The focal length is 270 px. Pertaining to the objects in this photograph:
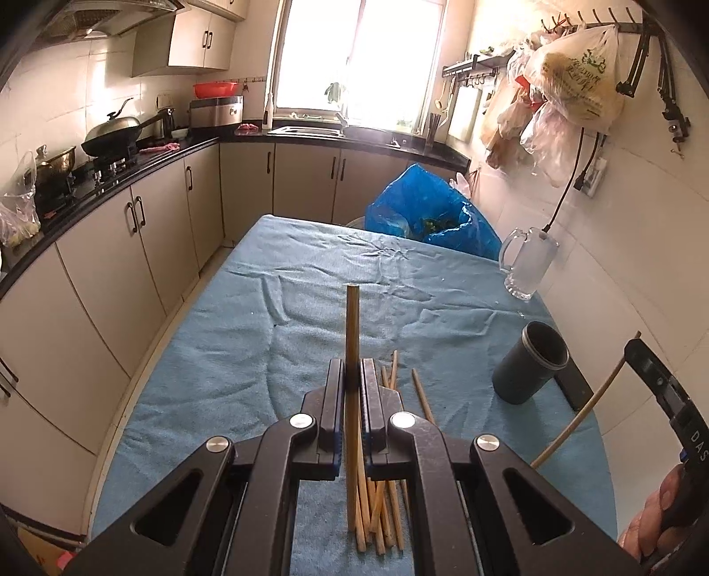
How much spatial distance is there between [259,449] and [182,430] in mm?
252

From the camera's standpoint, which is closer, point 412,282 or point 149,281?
point 412,282

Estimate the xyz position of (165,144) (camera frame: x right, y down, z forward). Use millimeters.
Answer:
(-995, -809, 1026)

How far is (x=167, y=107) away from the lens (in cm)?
115.6

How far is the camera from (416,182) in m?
0.790

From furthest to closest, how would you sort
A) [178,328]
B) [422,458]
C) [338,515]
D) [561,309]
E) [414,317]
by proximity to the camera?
[561,309]
[414,317]
[178,328]
[338,515]
[422,458]

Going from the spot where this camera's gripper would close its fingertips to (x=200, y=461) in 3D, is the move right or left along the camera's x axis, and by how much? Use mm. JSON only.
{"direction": "left", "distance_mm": 41}

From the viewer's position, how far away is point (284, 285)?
44.3 centimetres

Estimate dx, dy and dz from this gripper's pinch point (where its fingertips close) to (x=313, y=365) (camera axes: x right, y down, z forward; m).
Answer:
(-0.048, 0.053, 0.207)

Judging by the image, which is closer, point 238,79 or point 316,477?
point 316,477

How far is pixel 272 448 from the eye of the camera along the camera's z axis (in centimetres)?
6.5

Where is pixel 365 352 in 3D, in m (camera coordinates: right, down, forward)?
(0.019, 0.076, 0.365)

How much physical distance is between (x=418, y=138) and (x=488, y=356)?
1797mm

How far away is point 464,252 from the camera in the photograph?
64.4cm

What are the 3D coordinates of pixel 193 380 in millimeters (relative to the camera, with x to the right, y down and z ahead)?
(-192, 102, 279)

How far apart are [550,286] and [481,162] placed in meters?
0.814

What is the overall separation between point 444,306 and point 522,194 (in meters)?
0.697

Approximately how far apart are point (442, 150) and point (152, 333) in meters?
2.030

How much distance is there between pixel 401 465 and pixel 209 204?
166.6 cm

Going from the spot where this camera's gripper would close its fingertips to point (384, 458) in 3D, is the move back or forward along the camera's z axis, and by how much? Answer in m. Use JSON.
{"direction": "back", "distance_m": 0.064}

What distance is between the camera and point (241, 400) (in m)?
0.279

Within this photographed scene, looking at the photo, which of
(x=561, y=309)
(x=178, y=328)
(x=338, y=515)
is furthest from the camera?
(x=561, y=309)

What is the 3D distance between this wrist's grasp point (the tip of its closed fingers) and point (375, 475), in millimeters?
67

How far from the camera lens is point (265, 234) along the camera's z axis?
1.818 feet

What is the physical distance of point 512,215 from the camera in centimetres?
88.2

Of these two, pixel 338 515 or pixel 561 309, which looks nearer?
pixel 338 515

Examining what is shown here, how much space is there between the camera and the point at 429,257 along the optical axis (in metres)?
0.594
